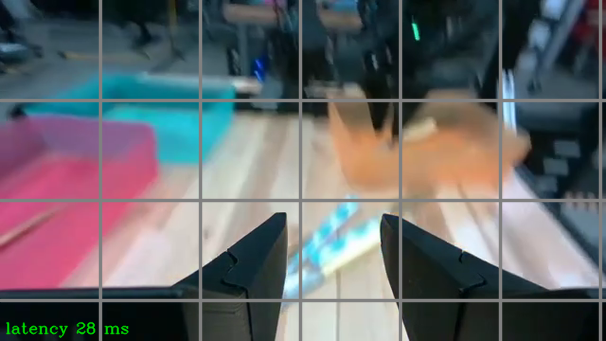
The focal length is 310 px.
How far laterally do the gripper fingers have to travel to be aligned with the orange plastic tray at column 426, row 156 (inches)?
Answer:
About 5.8 inches to the right, I think.
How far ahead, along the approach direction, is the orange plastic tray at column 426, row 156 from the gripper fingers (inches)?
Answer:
11.5 inches in the pointing direction.
